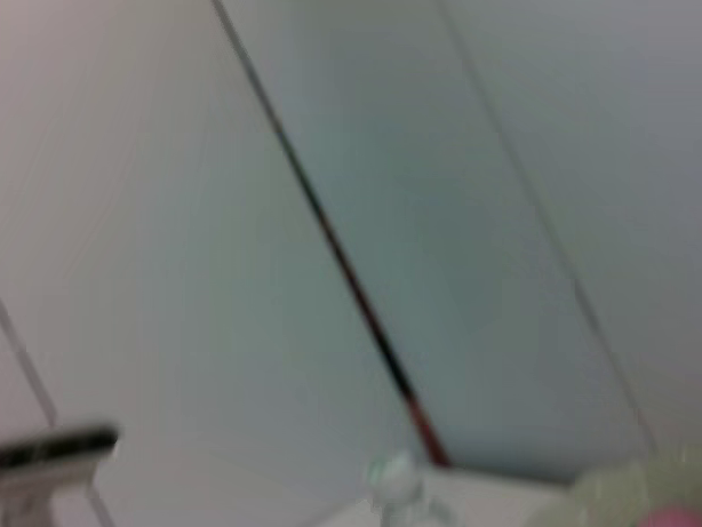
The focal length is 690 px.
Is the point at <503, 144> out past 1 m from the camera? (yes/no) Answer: No
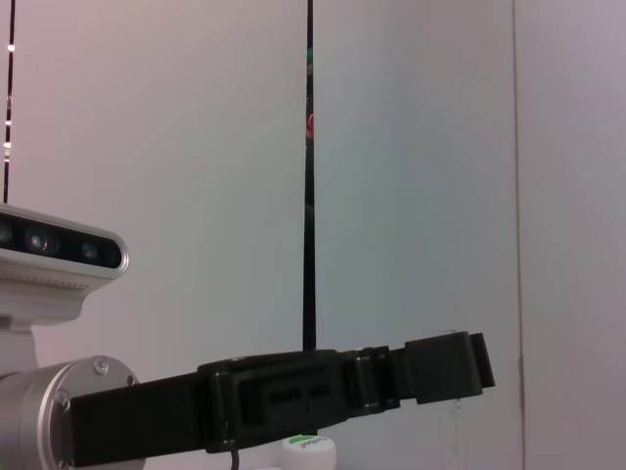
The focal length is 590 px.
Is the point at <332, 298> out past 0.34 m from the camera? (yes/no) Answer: Yes
